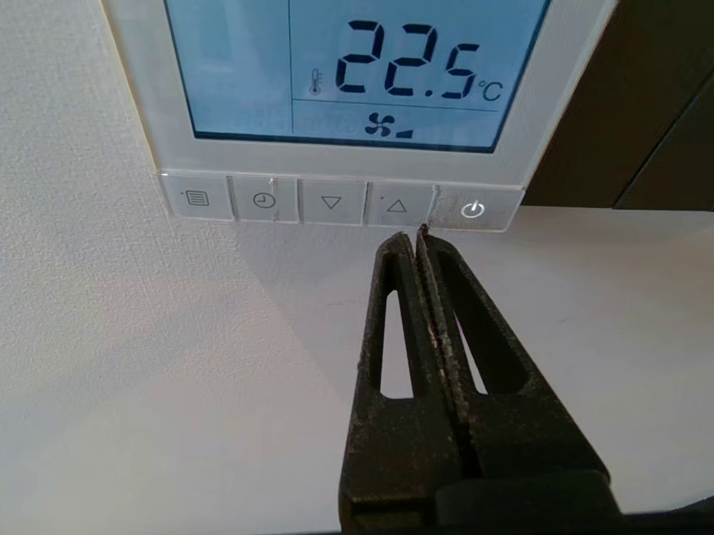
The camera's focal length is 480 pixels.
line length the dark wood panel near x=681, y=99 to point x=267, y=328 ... 0.155 m
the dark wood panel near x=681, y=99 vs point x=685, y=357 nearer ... the dark wood panel near x=681, y=99
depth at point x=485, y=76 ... 0.088 m
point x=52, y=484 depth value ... 0.352 m
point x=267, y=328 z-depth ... 0.198 m
